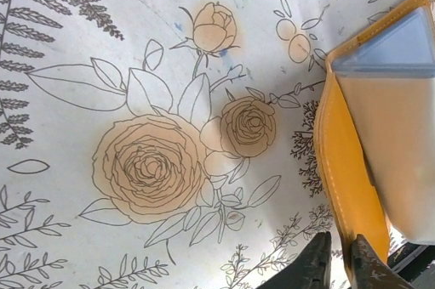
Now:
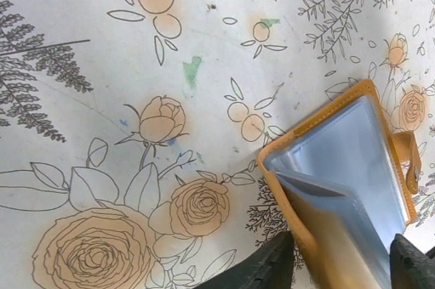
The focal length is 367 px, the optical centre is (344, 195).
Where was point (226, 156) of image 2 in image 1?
[274, 76]
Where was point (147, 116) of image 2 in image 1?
[201, 22]
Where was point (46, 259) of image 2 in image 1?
[105, 163]
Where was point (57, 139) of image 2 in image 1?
[116, 36]
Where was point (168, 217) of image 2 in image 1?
[218, 133]
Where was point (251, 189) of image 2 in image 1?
[296, 114]
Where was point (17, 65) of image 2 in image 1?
out of view
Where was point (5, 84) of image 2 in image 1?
out of view
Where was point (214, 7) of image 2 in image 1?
out of view
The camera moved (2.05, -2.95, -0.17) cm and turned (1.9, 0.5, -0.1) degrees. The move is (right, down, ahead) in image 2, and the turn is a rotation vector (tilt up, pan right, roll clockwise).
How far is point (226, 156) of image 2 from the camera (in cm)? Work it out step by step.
Match in image 1: (274, 76)
Lens distortion: small
Corrected for the turn = (274, 76) rotated by (-1.9, -0.5, 0.1) degrees = (272, 89)
Shift in y = 89 − 156 = -67 px
Pixels from centre = 89 − 195 = -106 px
Depth = (focal length × move down − pixels from centre × move ahead) ÷ shift = (367 × (-2.95) − (-106) × (-0.17)) ÷ (-67) = (-1082.65 − 18.02) ÷ (-67) = -1100.67 ÷ (-67) = 16.4 cm
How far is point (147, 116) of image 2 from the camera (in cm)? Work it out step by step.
Match in image 1: (201, 22)
Lens distortion: small
Corrected for the turn = (201, 22) rotated by (-1.9, -0.5, 0.1) degrees = (200, 36)
Shift in y = 36 − 116 = -80 px
Pixels from centre = 36 − 195 = -159 px
Depth = (focal length × move down − pixels from centre × move ahead) ÷ shift = (367 × (-2.95) − (-159) × (-0.17)) ÷ (-80) = (-1082.65 − 27.03) ÷ (-80) = -1109.68 ÷ (-80) = 13.9 cm
